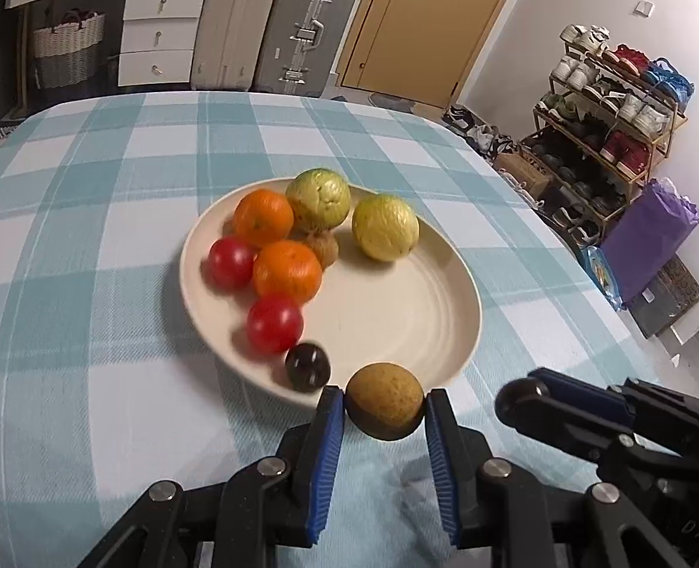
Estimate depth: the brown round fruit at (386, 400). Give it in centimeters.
11.4 centimetres
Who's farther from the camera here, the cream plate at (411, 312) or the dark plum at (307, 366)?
The cream plate
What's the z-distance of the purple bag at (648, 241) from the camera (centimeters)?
116.8 centimetres
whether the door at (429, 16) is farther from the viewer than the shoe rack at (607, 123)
Yes
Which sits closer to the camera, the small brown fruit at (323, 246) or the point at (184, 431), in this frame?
The point at (184, 431)
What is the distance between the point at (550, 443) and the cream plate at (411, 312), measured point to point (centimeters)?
15.0 centimetres
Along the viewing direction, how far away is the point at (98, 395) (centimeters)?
16.2 centimetres
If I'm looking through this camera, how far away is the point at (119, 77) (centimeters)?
120.7 centimetres
